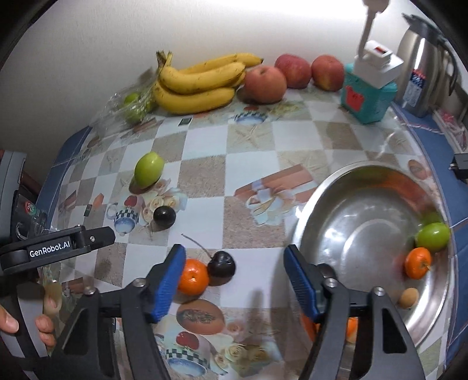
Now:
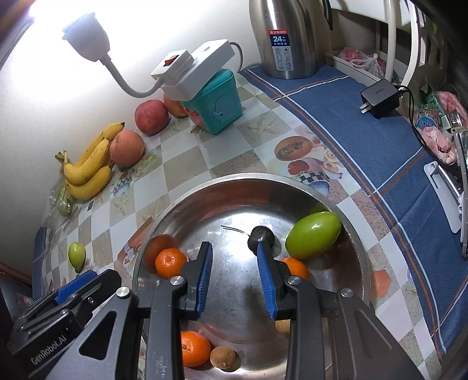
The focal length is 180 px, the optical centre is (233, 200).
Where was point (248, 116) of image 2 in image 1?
[385, 124]
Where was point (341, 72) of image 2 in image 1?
[438, 127]
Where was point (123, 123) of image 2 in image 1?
[262, 60]
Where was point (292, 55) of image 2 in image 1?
[419, 96]
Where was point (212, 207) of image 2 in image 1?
[376, 185]
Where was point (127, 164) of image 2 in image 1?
[263, 99]
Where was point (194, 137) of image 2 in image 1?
[342, 114]
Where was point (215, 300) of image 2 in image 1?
[362, 270]
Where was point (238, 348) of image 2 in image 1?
hidden
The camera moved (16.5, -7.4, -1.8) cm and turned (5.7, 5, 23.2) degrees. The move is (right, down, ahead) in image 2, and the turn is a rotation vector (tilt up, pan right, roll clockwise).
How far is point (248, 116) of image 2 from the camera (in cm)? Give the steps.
Match in image 1: (385, 124)
Lens distortion: too large to triangulate
Depth by eye ≈ 27.5 cm
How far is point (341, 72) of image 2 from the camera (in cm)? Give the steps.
Match in image 1: (438, 127)
Lens distortion: too large to triangulate
Depth by eye ≈ 28.0 cm
